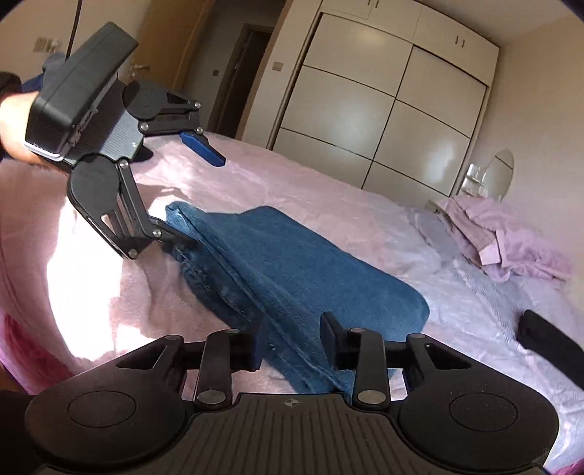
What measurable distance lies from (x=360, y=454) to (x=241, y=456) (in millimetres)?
23

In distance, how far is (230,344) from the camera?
9.0cm

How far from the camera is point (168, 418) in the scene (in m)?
0.047

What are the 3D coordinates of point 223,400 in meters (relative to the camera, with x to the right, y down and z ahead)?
(-0.017, 0.035, 0.057)

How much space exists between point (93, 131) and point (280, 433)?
0.223 meters

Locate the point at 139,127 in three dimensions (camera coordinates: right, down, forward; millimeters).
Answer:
(-126, -102, 174)

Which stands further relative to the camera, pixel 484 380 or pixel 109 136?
pixel 109 136

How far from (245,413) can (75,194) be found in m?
0.193

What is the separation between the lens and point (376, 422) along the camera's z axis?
4.9cm

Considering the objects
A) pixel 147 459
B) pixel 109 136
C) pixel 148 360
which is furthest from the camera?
pixel 109 136

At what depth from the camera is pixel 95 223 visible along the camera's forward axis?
160mm

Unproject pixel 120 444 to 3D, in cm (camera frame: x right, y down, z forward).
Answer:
(-3.5, 3.8, 3.6)

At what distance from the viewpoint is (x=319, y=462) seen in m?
0.039

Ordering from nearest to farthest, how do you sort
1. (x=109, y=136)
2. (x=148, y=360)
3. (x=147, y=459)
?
1. (x=147, y=459)
2. (x=148, y=360)
3. (x=109, y=136)

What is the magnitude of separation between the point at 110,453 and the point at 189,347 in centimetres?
5.4

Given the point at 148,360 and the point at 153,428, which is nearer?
the point at 153,428

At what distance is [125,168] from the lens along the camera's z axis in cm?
17.4

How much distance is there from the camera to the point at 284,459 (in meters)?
0.040

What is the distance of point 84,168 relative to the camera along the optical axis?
14.9cm

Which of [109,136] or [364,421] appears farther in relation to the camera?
[109,136]

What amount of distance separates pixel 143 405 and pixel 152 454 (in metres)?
0.016

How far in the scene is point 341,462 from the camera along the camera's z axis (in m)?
0.039
